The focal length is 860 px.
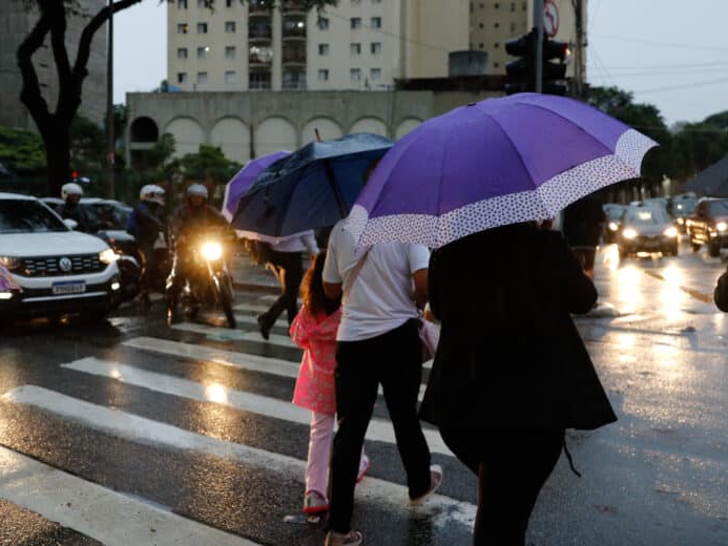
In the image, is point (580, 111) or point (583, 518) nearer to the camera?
point (580, 111)

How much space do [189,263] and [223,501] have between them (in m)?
6.92

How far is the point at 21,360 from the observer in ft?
29.8

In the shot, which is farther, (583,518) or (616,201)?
(616,201)

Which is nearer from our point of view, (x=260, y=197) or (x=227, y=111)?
(x=260, y=197)

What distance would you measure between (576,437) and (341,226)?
2902 millimetres

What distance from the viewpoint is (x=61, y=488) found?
5.16m

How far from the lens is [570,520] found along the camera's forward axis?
456cm

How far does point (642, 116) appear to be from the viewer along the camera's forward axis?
7836 cm

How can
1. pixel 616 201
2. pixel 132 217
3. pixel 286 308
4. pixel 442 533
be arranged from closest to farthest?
pixel 442 533 → pixel 286 308 → pixel 132 217 → pixel 616 201

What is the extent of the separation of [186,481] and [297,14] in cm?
7724

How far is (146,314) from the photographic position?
1256 centimetres

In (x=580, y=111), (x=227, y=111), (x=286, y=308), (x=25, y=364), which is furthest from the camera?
(x=227, y=111)

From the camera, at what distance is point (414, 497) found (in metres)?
4.74

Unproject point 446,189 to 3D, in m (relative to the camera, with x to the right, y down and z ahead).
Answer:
(0.27, -0.27, 2.81)

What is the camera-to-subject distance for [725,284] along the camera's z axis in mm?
3794

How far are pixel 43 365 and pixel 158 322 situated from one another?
2978 millimetres

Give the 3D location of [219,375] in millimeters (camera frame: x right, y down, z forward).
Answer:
(-1425, 1006, 8433)

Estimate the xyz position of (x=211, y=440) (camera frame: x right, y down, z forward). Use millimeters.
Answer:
(-1098, 1207, 6182)

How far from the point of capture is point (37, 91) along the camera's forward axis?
1895cm

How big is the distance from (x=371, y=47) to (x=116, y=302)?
68.3 metres

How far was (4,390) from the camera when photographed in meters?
7.75

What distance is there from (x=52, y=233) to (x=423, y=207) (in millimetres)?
9952
